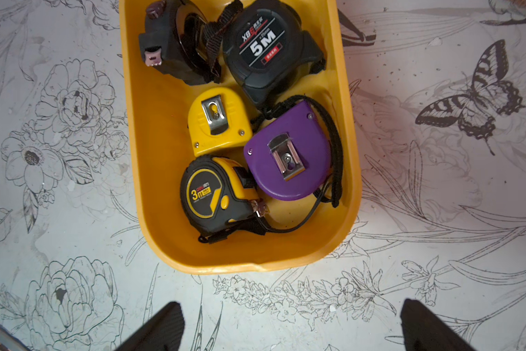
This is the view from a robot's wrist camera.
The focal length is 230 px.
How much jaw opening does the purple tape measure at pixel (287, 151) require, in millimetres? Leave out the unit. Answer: 66
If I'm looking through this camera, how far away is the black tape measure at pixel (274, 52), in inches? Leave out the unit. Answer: 7.2
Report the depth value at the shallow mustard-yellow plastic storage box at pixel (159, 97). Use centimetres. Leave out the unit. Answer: 20.2
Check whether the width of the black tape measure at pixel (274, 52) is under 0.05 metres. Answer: No.
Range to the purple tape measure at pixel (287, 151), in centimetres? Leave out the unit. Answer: 18.8
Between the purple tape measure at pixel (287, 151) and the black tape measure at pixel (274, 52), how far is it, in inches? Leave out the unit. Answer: 2.9
